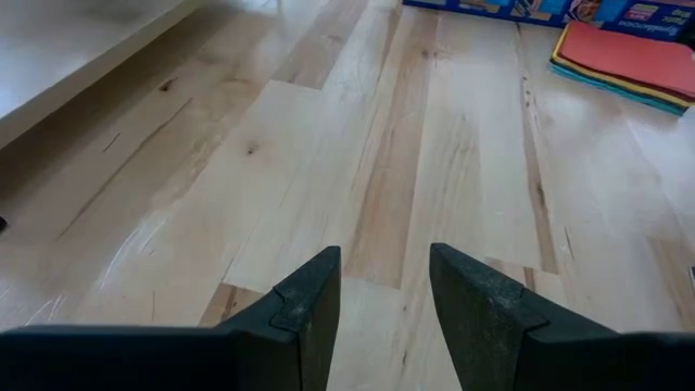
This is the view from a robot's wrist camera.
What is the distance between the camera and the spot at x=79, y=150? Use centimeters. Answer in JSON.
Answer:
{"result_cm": 22.2}
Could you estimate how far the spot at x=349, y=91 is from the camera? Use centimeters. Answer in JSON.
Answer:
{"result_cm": 29.8}
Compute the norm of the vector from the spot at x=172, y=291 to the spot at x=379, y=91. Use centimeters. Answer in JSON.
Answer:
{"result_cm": 22.2}
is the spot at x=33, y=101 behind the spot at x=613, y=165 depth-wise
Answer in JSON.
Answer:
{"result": false}
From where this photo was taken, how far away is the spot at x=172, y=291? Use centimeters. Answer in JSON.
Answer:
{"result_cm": 16.9}
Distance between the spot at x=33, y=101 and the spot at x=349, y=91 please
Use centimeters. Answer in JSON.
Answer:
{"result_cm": 20.6}
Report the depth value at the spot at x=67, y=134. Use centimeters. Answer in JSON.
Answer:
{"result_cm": 23.1}
